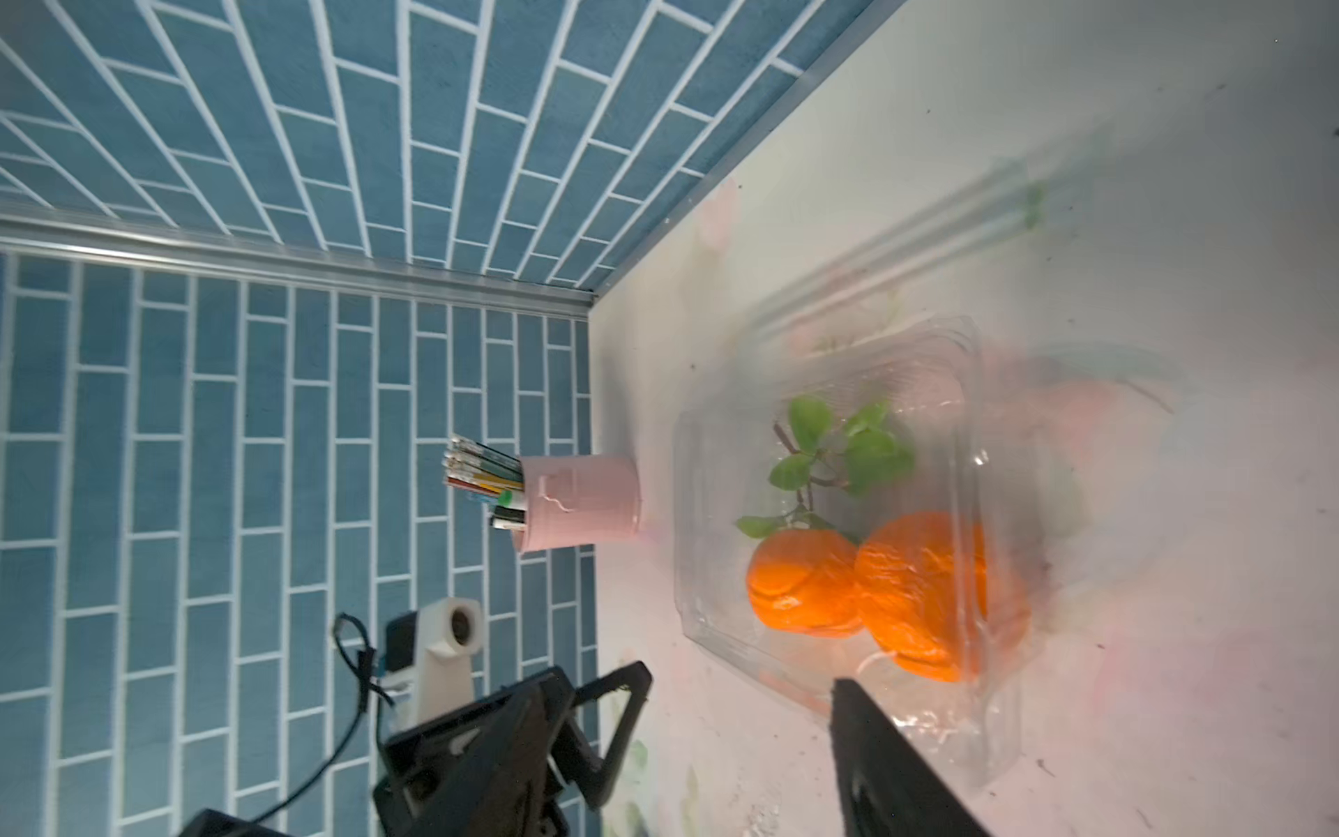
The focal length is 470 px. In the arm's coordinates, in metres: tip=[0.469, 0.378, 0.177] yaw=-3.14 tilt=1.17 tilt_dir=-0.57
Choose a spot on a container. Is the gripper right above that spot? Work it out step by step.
Container: pixel (913, 370)
Going straight down, the gripper lands at: (1082, 602)
Gap right in the picture ~ -0.062 m
Gap up in the picture ~ 0.086 m
Picture right, in the arm's axes = (cos(yaw), sin(yaw)) = (cos(-3.14), sin(-3.14)) = (-1.000, -0.002)
Picture up, in the arm's axes = (-sin(yaw), cos(yaw)) = (0.002, -1.000)
Move = gap right * picture right + gap up * picture up = -0.062 * (-1.000, -0.002) + 0.086 * (0.002, -1.000) = (0.062, -0.086) m
Goal = tip + move = (0.469, 0.378) + (0.062, -0.086) = (0.531, 0.292) m
Length of the move = sqrt(0.062**2 + (-0.086)**2) = 0.106 m
Lined up (within 0.02 m)? 0.106 >= 0.02, so no
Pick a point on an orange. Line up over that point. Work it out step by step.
Orange: pixel (802, 568)
Going straight down, the gripper lands at: (1082, 602)
Gap right in the picture ~ -0.079 m
Gap up in the picture ~ 0.001 m
Picture right, in the arm's axes = (cos(yaw), sin(yaw)) = (cos(-3.14), sin(-3.14)) = (-1.000, -0.002)
Picture up, in the arm's axes = (-sin(yaw), cos(yaw)) = (0.002, -1.000)
Move = gap right * picture right + gap up * picture up = -0.079 * (-1.000, -0.002) + 0.001 * (0.002, -1.000) = (0.079, -0.001) m
Goal = tip + move = (0.469, 0.378) + (0.079, -0.001) = (0.548, 0.377) m
Length of the move = sqrt(0.079**2 + (-0.001)**2) = 0.079 m
Lined up before the move (within 0.02 m)? 0.079 >= 0.02, so no
